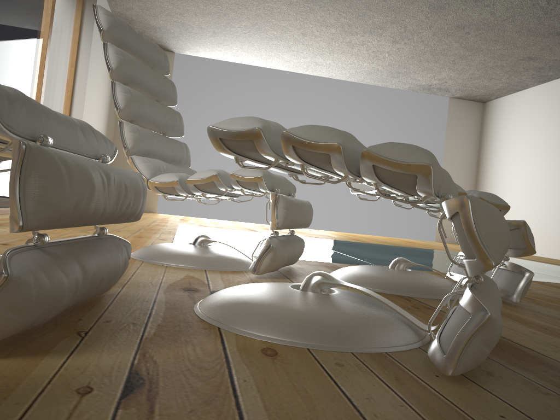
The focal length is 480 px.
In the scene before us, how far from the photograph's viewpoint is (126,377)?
2.12 ft

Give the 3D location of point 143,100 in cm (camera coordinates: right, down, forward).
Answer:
(-55, -38, 196)

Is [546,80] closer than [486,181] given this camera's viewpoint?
Yes

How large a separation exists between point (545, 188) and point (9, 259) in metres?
7.21

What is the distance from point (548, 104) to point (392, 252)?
4.40m

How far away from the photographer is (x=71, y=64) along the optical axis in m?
5.00

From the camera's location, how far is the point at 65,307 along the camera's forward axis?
0.84 meters

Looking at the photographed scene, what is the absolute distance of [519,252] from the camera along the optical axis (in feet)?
5.60

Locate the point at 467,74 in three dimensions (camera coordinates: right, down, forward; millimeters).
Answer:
(2662, -1717, 6889)

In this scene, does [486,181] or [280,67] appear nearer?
[280,67]

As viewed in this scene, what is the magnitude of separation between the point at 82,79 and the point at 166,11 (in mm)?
1383

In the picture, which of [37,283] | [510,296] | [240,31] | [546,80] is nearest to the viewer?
[37,283]

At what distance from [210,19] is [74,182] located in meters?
5.59

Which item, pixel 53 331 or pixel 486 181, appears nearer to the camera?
pixel 53 331

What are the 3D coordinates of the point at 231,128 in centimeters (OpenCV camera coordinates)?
(-10, -13, 96)

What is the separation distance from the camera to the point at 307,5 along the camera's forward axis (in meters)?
5.18

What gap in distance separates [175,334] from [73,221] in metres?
0.27

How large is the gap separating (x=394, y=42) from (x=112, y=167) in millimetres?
5590

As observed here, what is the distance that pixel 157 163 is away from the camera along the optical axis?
1.89 metres

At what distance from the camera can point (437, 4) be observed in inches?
189

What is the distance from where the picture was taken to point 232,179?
1.72m

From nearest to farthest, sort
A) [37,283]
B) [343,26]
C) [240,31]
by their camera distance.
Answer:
[37,283]
[343,26]
[240,31]

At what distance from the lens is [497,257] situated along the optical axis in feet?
2.47
